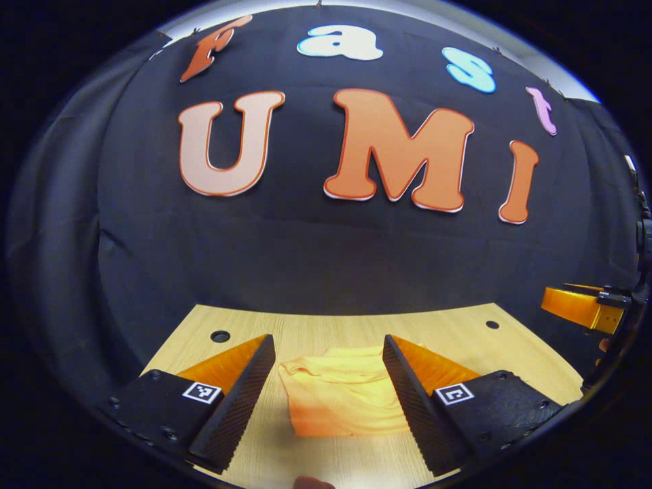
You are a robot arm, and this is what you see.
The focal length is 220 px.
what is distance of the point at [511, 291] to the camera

0.572 m

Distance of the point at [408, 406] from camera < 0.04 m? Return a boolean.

False

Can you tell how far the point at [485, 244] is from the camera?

0.502 m

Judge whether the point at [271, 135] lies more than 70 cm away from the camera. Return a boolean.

False

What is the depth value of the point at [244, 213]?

0.451 m

